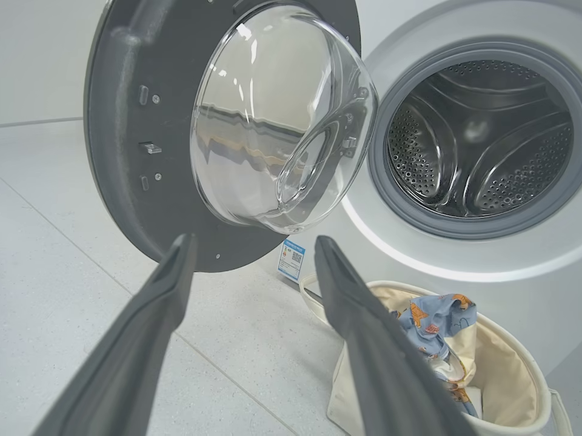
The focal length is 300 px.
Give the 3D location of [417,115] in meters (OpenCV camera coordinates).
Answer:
(0.349, -0.285, 0.844)

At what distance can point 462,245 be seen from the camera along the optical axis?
60.4 centimetres

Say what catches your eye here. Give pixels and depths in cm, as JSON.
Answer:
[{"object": "steel drum", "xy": [479, 132], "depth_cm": 78.0}]

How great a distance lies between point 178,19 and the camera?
0.24m

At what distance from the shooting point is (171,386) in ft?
1.86

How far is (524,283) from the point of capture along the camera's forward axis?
546 millimetres

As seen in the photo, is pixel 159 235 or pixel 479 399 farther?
pixel 479 399

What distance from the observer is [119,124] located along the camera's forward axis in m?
0.24

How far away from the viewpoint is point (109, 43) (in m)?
0.22

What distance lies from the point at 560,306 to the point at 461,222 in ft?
0.68

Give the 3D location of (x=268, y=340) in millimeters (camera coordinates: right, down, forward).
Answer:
(-54, 290, 708)

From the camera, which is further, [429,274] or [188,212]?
[429,274]

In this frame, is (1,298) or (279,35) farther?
(1,298)

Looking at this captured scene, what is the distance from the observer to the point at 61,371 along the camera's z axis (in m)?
0.55

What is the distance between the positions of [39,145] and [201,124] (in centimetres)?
175.9

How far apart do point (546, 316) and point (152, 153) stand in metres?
0.68

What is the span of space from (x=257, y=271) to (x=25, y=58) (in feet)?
5.73

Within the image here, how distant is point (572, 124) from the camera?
17.64 inches
